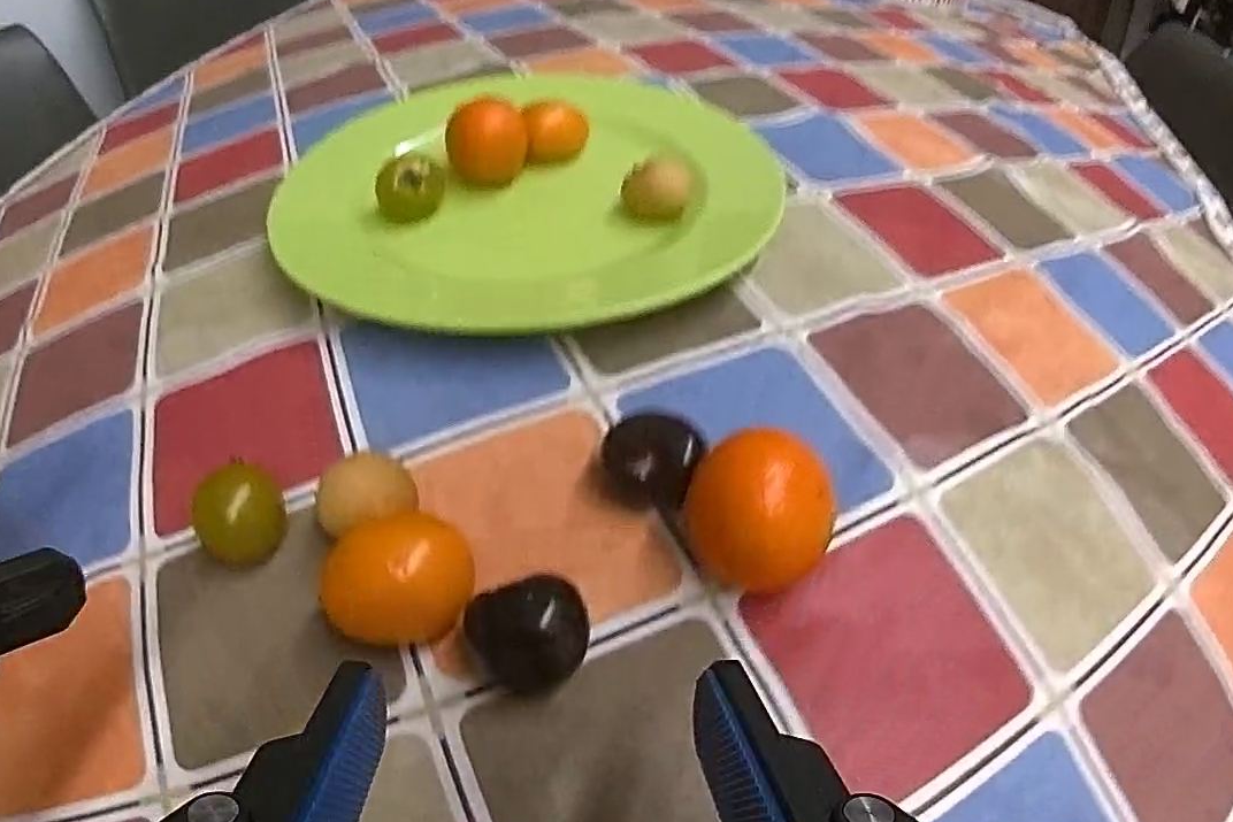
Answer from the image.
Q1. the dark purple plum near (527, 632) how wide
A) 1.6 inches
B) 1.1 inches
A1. B) 1.1 inches

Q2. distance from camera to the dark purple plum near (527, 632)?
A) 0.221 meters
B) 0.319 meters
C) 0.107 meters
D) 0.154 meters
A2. D) 0.154 meters

